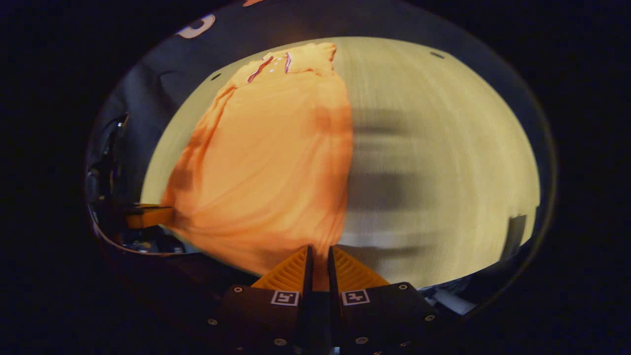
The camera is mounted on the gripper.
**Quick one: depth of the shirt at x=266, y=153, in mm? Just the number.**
177

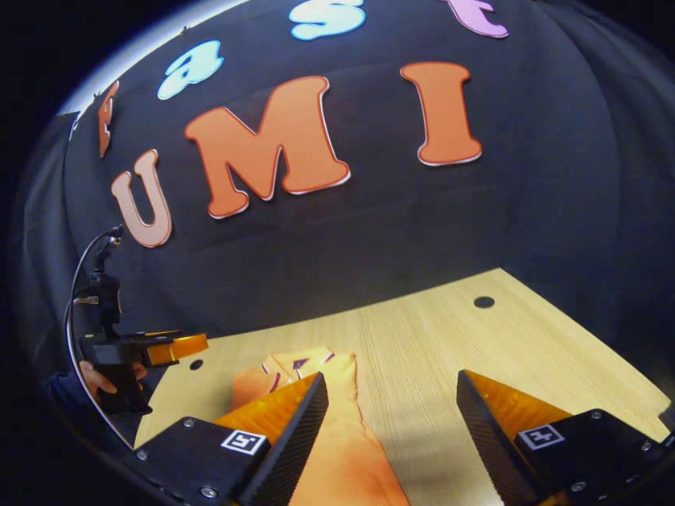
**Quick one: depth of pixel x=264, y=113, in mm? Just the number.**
474

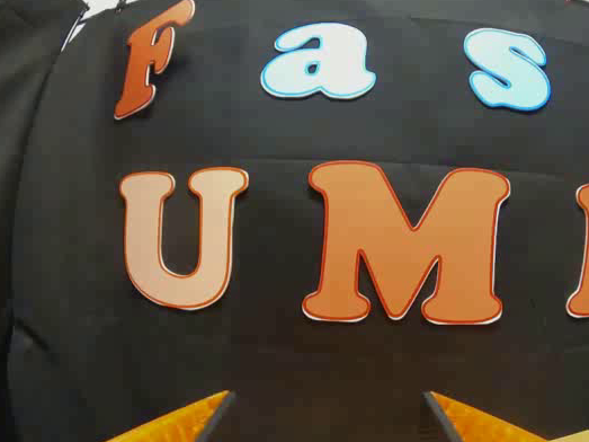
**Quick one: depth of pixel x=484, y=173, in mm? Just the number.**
658

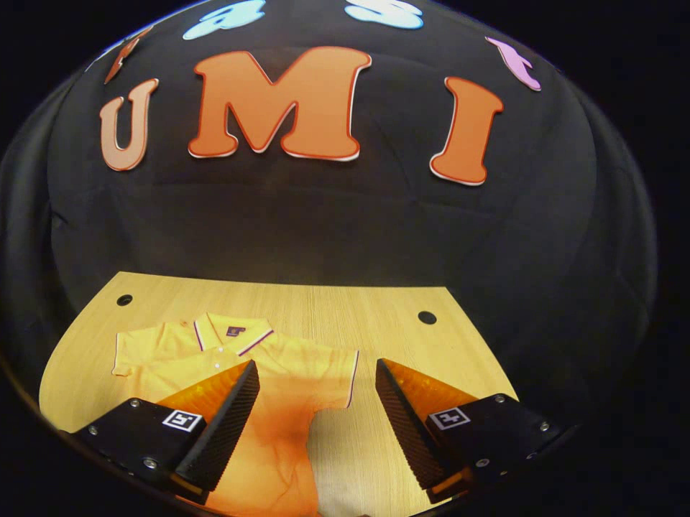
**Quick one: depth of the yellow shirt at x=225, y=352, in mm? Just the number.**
369

